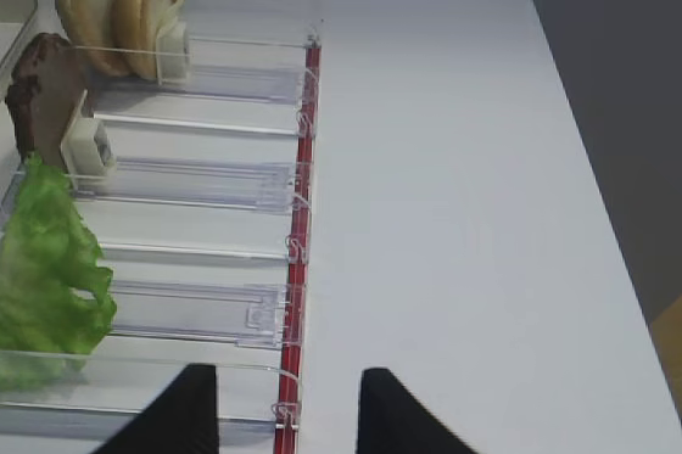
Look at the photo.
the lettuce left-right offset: left: 12 cm
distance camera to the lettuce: 28 cm
